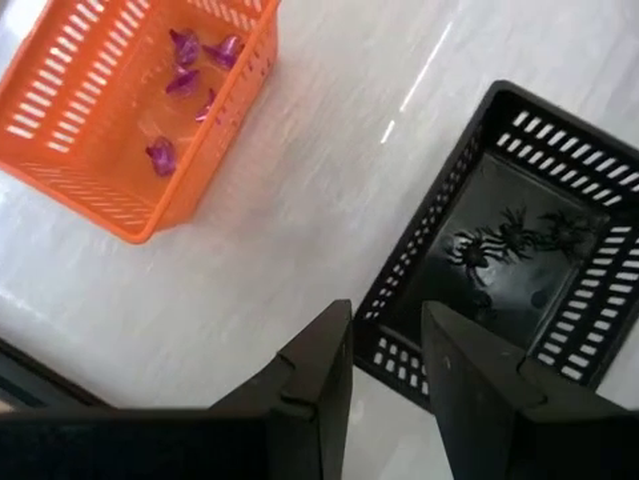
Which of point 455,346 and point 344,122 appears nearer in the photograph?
point 455,346

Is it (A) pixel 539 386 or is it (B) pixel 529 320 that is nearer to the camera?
(A) pixel 539 386

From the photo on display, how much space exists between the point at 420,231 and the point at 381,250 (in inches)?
1.71

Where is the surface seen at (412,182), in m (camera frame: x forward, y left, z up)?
(0.259, -0.057, 0.035)

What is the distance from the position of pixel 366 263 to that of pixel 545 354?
0.365 feet

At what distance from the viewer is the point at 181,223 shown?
266 mm

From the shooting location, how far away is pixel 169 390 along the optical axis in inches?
10.71

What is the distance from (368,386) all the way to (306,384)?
20.3 centimetres

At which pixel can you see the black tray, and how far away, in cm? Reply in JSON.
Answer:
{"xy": [531, 254], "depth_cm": 24.3}

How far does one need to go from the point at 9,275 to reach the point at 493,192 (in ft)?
1.02

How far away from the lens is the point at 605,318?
0.20 metres

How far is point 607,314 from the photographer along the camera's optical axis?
7.84 inches

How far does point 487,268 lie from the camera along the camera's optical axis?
0.25 m

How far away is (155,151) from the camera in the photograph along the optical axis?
26.6 cm

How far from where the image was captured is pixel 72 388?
275 mm

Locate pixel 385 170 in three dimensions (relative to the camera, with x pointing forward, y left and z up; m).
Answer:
(0.262, -0.041, 0.043)

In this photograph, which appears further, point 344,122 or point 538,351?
point 344,122

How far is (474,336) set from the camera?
0.08 m
